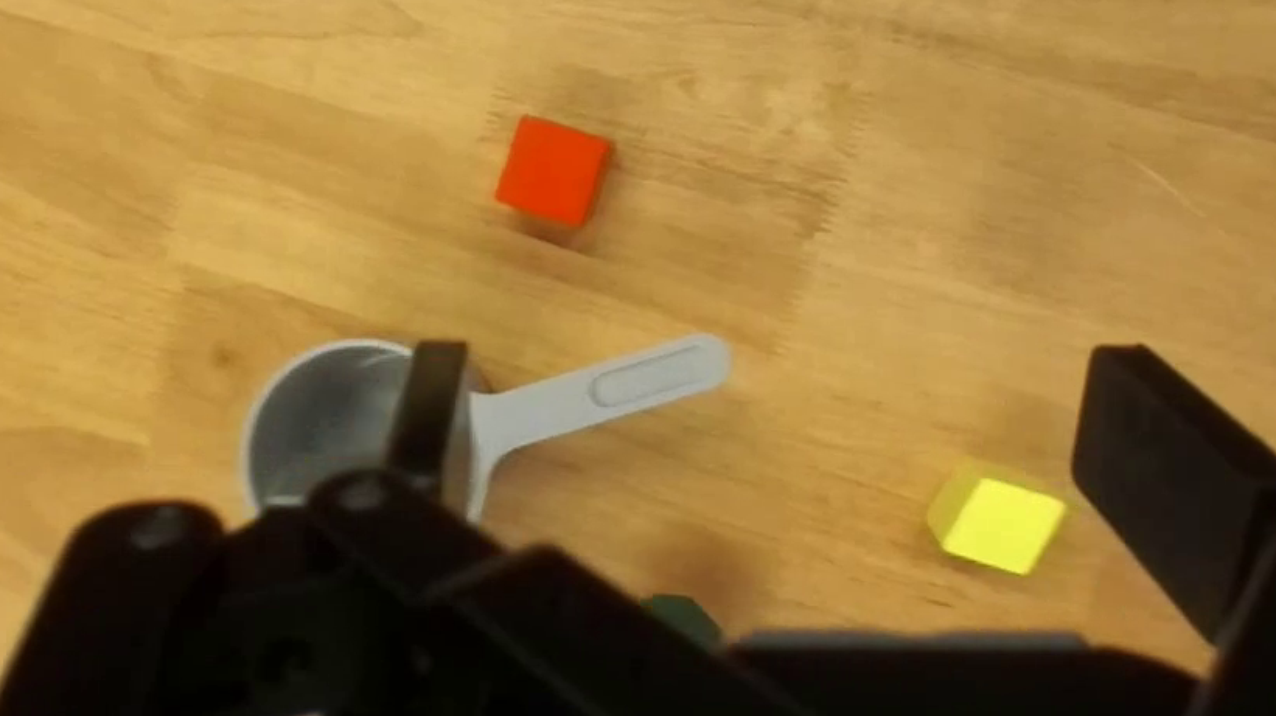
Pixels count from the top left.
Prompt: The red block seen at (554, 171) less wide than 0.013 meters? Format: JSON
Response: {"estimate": false}

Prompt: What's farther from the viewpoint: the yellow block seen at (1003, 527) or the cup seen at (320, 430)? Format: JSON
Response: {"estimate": "cup"}

